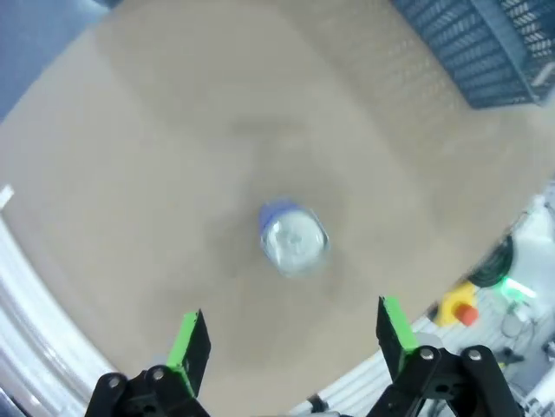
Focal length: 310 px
1. Distance, pixel (478, 115) to pixel (418, 181)?
(1) 8 cm
(2) 15 cm
(2)
2. Estimate the true distance between pixel (69, 378) and pixel (354, 363).
(1) 90 cm
(2) 43 cm
(2)
3. how far away is pixel (35, 319) from the camera in this shot
(1) 34 cm
(2) 48 cm
(3) 24 cm
(1)
4. Tell me if pixel (418, 181) is beyond 50 cm from the camera.
(1) Yes
(2) No
(2)
5. Distance of pixel (483, 214) from the lens?
(1) 40 cm
(2) 10 cm
(3) 20 cm
(1)
6. Camera distance of pixel (69, 378)?
(1) 25 cm
(2) 36 cm
(2)
7. Depth of pixel (478, 115) from the viewer?
(1) 37 cm
(2) 18 cm
(3) 79 cm
(4) 168 cm
(1)
